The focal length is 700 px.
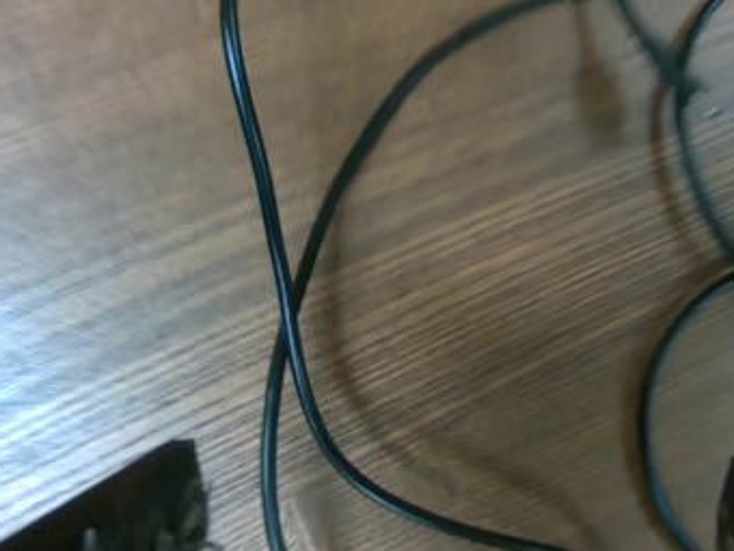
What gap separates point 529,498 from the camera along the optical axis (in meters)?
0.19

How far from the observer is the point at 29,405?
0.588 feet

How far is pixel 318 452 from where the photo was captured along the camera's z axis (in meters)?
0.18

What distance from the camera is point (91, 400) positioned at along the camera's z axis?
180 mm

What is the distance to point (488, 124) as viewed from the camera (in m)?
0.19

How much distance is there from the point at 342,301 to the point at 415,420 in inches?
1.44

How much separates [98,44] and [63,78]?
0.01m

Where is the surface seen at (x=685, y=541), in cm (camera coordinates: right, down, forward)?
(9.0, 7.5, 19.0)

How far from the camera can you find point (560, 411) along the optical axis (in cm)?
18.8

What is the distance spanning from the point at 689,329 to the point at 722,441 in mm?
34

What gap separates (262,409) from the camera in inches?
7.20

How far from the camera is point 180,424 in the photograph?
0.596 ft

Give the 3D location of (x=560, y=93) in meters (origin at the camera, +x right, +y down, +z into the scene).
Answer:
(0.054, -0.051, 0.188)

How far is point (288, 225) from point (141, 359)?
0.05 meters

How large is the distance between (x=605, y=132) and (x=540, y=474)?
0.10 metres

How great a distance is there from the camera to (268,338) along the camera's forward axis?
183 mm

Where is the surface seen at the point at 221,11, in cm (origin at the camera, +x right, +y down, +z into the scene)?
(-3.6, -6.7, 18.1)

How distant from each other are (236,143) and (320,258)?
3.6 cm
